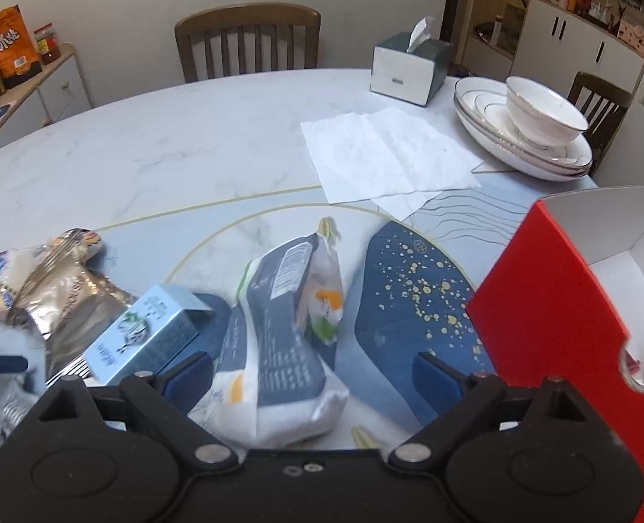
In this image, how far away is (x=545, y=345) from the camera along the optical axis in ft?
0.511

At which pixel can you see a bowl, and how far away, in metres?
(536,120), 0.295 metres

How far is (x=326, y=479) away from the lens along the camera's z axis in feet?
0.165

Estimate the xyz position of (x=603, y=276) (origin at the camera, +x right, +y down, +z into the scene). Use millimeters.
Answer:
(289, 11, 259)

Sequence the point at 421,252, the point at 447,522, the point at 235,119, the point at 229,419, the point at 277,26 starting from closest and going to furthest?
1. the point at 447,522
2. the point at 229,419
3. the point at 421,252
4. the point at 235,119
5. the point at 277,26

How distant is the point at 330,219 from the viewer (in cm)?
28.1

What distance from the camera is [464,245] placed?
272 mm

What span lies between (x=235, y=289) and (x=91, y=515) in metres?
0.208

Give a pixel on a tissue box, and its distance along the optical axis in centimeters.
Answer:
[407, 68], 39.1 centimeters

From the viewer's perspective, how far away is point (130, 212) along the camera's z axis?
0.283 m

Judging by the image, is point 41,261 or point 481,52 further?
point 481,52

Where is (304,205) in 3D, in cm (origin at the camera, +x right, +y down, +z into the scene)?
(-1.5, -4.8, 29.0)

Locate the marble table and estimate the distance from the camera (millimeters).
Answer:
(139, 147), 349 millimeters

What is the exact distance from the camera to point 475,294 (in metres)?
0.218

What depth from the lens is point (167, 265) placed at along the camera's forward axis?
0.247m

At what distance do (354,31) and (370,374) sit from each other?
3.846 ft

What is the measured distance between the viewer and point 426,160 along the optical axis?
1.102 ft

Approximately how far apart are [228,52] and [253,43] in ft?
0.273

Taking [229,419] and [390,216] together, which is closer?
[229,419]

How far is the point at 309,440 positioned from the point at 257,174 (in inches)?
9.42

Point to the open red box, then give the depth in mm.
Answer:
[571, 307], 134 mm
